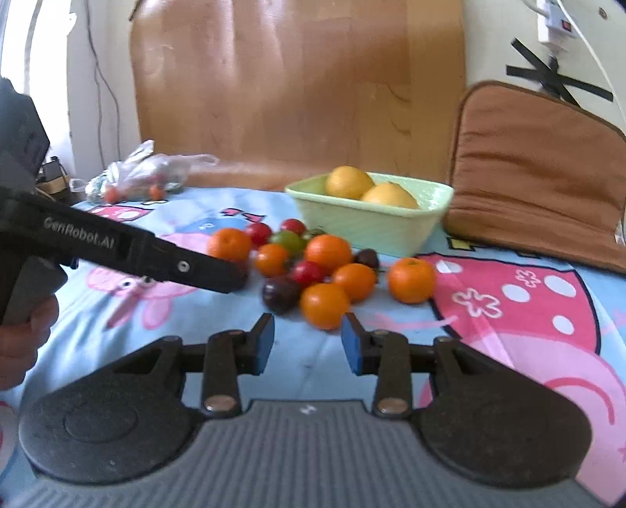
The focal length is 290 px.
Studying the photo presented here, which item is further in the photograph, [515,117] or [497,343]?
[515,117]

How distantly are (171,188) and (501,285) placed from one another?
56.5 cm

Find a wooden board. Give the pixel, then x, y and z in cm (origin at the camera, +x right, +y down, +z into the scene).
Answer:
(297, 86), at (-1.5, -29.1, 45.1)

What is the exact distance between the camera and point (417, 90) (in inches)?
15.06

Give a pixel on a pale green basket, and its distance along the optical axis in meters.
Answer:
(372, 225), 0.267 meters

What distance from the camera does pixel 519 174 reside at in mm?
360

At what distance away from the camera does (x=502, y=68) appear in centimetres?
31.2

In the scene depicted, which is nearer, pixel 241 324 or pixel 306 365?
pixel 306 365

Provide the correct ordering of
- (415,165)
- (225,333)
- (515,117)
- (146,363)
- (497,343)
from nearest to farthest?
(146,363)
(225,333)
(497,343)
(515,117)
(415,165)

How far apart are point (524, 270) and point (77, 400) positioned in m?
0.340

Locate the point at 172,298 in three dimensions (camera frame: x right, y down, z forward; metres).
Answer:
(-0.112, 0.038, 0.223)

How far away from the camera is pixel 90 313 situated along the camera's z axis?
19.9 centimetres

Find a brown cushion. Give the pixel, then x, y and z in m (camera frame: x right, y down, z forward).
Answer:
[540,176], at (0.373, -0.122, 0.343)

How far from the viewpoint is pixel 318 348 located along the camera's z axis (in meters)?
0.175

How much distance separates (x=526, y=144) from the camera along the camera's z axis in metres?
0.335

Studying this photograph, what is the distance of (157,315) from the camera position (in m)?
0.204

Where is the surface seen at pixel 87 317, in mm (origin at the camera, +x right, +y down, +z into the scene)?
(-187, 55, 193)

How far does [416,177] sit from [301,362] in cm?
39.9

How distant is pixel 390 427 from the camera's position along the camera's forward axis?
4.8cm

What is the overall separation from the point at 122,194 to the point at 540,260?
69.4 centimetres
